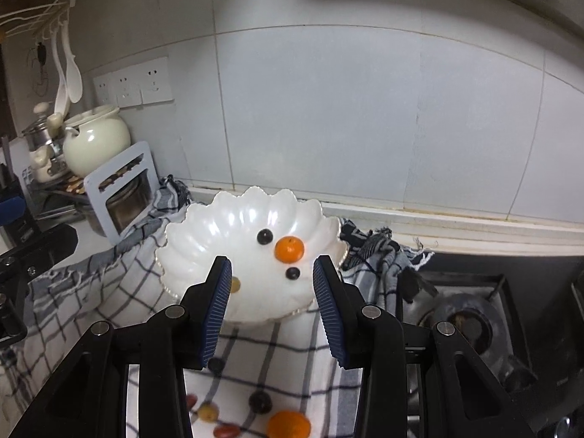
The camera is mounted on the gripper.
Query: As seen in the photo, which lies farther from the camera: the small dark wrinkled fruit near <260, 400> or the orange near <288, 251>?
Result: The orange is deeper.
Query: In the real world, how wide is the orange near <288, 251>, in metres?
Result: roughly 0.047 m
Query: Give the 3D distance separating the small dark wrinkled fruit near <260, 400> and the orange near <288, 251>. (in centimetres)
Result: Estimated: 22.8 cm.
